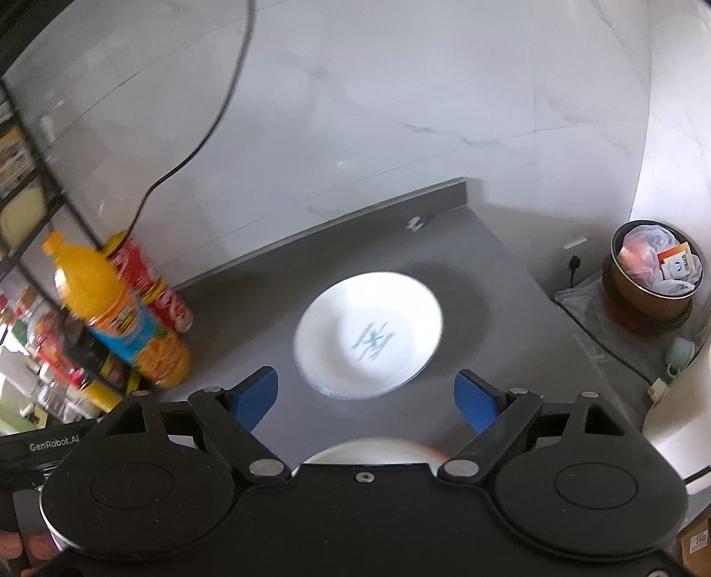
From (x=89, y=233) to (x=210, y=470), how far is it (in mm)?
552

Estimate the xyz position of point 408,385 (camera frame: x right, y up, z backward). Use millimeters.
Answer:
(50, -103, -356)

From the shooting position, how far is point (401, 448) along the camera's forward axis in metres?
0.210

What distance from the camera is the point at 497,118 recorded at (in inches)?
17.98

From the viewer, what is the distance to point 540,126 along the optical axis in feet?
1.563

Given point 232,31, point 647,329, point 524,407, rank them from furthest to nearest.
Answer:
point 647,329 → point 232,31 → point 524,407

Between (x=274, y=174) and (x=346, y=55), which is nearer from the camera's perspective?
(x=346, y=55)

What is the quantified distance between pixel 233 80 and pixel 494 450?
0.459 meters

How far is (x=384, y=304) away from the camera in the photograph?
42.9 centimetres

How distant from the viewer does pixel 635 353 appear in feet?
1.622

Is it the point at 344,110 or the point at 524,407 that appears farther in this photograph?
the point at 344,110

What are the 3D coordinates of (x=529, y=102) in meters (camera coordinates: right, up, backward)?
(0.283, 0.324, -0.442)

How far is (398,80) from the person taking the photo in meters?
0.392

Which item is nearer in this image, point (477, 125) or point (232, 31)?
point (232, 31)

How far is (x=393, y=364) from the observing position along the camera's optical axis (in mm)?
371

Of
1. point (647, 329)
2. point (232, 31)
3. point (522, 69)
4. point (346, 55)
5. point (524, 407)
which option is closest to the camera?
point (524, 407)

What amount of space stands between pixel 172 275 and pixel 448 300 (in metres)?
0.458

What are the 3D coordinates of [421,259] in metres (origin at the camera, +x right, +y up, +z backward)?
(0.085, 0.050, -0.483)

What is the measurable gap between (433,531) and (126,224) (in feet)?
1.860

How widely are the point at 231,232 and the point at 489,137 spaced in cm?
45.0

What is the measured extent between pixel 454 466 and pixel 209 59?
0.468m

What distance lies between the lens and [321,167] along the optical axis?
462mm

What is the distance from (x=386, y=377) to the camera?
14.18 inches
